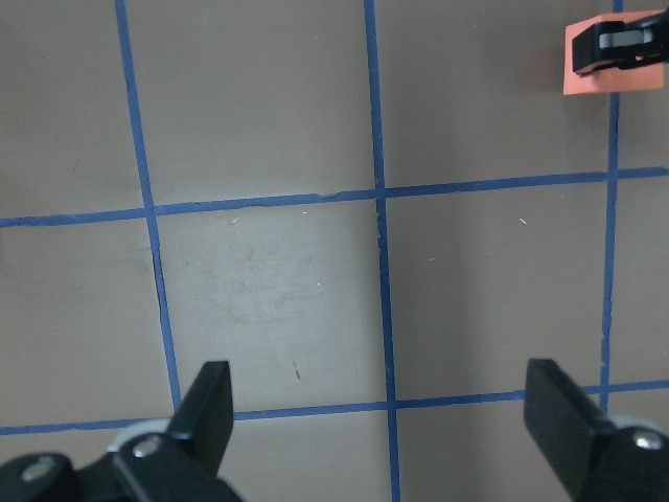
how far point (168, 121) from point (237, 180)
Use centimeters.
about 8.9 cm
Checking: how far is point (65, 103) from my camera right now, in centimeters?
about 48.6 cm
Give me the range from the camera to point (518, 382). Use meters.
about 0.547 m
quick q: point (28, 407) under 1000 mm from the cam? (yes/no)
yes
